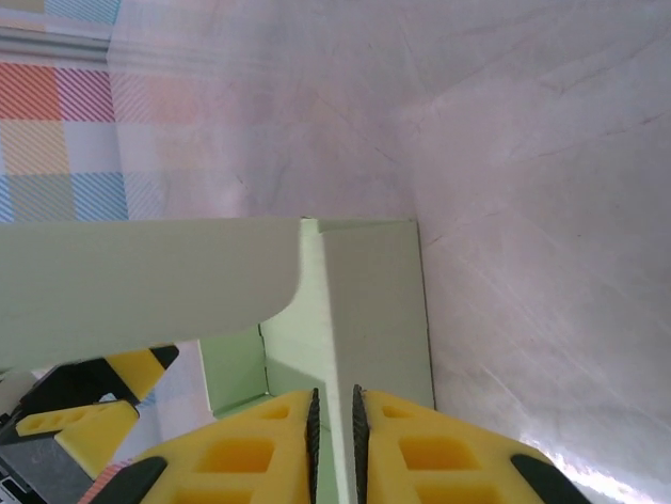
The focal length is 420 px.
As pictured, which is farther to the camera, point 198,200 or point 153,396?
point 153,396

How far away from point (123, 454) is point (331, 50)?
84.0cm

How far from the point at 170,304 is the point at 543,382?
0.10 m

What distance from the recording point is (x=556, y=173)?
0.10 m

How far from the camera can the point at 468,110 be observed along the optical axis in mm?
120

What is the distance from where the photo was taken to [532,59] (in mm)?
103

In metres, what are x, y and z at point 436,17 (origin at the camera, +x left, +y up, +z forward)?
(-0.030, 0.070, 0.124)

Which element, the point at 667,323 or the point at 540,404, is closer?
the point at 667,323

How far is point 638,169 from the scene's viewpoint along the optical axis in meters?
0.09

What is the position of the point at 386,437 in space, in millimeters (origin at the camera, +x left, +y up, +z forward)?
(-8, -30, 68)

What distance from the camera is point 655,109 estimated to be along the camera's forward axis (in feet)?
0.28

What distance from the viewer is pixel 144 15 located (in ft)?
1.38

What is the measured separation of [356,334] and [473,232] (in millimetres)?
46

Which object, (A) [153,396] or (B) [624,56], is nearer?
(B) [624,56]

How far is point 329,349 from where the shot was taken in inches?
4.82

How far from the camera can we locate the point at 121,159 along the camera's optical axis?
0.68m

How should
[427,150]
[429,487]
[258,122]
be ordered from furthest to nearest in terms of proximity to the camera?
[258,122] > [427,150] > [429,487]

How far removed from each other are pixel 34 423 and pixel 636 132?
1.011ft

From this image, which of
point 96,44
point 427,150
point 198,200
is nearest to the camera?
point 427,150

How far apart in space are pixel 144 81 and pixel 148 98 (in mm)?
22

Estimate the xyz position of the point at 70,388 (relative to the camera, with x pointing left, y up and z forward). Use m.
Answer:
(0.197, -0.101, 0.305)

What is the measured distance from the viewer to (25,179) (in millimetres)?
659

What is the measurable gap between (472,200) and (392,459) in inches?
3.28
